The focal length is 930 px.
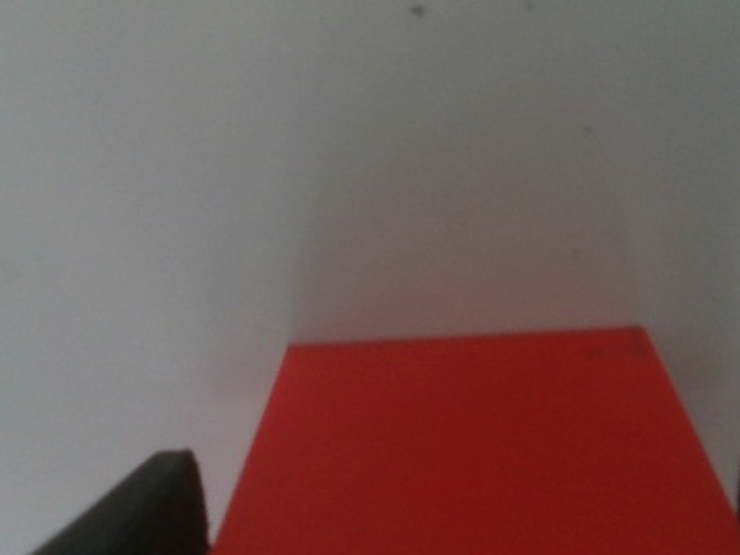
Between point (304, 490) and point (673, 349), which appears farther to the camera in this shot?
point (673, 349)

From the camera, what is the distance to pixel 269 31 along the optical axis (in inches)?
4.71

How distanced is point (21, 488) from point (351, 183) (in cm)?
6.8

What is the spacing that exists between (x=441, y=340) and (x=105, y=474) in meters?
0.05

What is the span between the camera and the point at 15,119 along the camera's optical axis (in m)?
0.12

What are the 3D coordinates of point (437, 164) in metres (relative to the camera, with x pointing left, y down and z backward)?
(-0.009, -0.015, -0.124)

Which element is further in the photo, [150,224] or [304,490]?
[150,224]

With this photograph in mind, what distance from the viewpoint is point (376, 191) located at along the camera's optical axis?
0.12 m

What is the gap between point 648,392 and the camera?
12.1cm

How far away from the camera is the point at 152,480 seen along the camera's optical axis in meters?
0.11

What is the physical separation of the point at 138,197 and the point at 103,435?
0.04 meters

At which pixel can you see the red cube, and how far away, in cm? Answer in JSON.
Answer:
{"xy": [480, 474], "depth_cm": 10.8}

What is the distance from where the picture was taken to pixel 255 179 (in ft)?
0.41

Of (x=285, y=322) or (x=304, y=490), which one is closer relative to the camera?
(x=304, y=490)

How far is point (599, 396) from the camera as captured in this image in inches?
4.79

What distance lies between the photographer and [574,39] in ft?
0.39

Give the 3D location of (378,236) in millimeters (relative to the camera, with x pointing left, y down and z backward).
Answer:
(-1, -6, -127)
